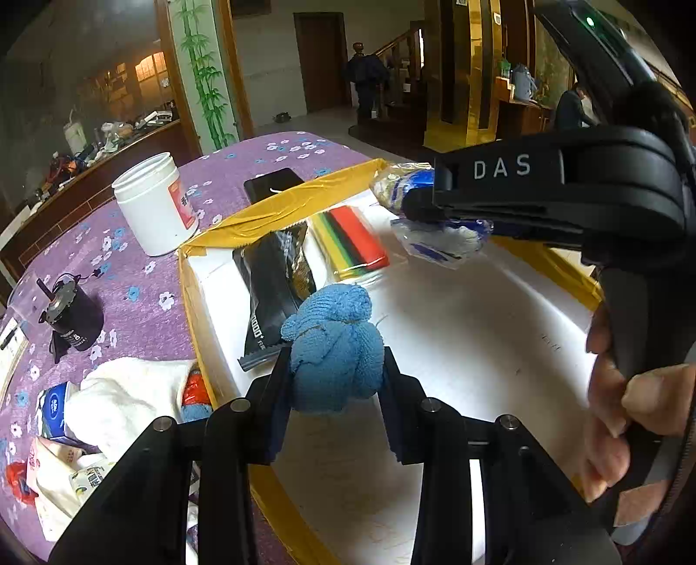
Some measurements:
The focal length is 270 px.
In the wrist camera image, does the cloth seen at (x=337, y=356) need to be moved right or left to be at the red plastic bag seen at (x=194, y=391)?
[a] left
[b] right
a
Is the cloth seen at (x=337, y=356) less than 2 cm wide?
[a] No
[b] Yes
a
